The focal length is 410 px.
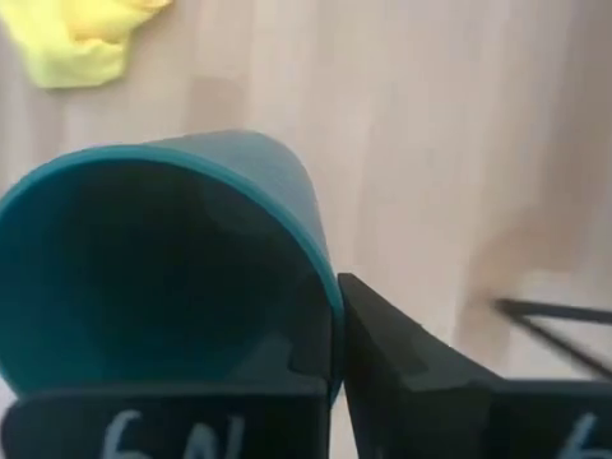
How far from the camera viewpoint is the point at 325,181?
0.324 m

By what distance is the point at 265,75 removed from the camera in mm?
312

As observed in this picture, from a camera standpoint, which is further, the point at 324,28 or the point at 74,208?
the point at 324,28

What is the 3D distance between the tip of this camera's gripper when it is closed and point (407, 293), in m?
0.246

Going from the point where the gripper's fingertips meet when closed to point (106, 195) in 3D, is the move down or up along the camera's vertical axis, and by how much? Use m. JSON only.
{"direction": "up", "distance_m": 0.029}

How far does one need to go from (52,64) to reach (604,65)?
0.405 metres

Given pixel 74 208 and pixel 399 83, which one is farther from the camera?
pixel 399 83

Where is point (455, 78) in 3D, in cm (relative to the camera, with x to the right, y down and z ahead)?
(11.3, -11.5, 31.9)

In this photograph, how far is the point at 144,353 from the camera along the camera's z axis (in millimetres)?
135

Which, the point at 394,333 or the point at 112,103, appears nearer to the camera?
the point at 394,333

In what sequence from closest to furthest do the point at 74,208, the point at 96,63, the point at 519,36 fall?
the point at 74,208 → the point at 96,63 → the point at 519,36

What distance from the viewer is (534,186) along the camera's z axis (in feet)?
1.095

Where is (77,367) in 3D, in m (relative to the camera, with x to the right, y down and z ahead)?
(-0.066, 0.040, 0.115)

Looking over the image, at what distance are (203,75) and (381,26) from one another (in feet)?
0.456

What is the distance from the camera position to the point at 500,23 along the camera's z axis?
12.42 inches

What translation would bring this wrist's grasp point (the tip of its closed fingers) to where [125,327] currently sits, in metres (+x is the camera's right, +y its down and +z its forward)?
(-0.066, 0.015, 0.027)

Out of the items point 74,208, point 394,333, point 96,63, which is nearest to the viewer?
point 394,333

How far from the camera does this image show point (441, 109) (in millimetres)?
322

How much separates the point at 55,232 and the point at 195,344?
0.061 metres

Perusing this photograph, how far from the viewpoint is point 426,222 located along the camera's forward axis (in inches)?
13.12

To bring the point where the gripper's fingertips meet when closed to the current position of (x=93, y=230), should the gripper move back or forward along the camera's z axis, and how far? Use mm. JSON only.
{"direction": "forward", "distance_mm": 21}

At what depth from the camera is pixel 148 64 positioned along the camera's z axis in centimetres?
30.6

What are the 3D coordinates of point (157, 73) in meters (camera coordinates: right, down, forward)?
(-0.112, -0.118, 0.307)

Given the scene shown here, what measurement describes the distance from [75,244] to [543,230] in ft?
1.108

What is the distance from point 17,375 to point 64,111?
0.879 feet

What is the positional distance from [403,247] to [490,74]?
14.7 centimetres

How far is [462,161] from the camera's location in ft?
1.077
